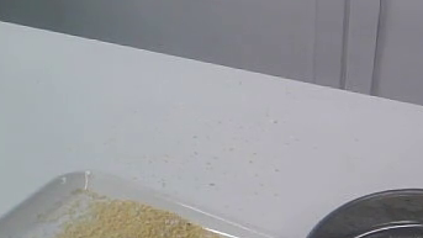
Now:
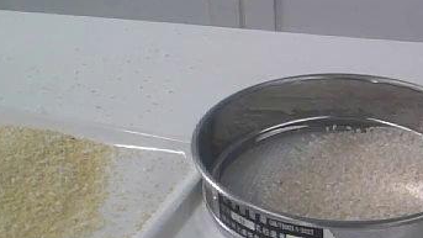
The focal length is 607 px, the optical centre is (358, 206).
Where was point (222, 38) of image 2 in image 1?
[327, 103]
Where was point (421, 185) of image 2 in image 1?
out of view
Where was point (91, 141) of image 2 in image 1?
[204, 229]
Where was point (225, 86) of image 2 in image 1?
[326, 168]
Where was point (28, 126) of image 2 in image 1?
[151, 205]
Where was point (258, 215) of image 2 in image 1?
out of view
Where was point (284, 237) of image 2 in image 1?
out of view
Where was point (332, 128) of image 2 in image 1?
out of view
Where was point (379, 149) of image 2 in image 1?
out of view
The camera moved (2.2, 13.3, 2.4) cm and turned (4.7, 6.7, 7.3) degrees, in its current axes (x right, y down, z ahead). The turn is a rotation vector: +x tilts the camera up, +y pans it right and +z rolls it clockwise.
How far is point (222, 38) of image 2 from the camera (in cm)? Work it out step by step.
Match in image 1: (327, 103)
Lens distortion: small
With the camera's turn undone = (327, 103) rotated by (-4.7, -6.7, -7.3) degrees = (246, 162)
Disparity in y = 162 − 38 = 124 px
Pixels from centre = 162 − 206 = -44 px
Depth = (focal length × move down − pixels from centre × move ahead) / disparity = (607 × 13.3 − (-44) × 2.4) / 124 = (8073.1 − (-105.6)) / 124 = 8178.7 / 124 = 66.0 cm
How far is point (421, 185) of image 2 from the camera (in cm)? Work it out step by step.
Match in image 1: out of view, so can't triangulate
Estimated depth ≈ 43.8 cm
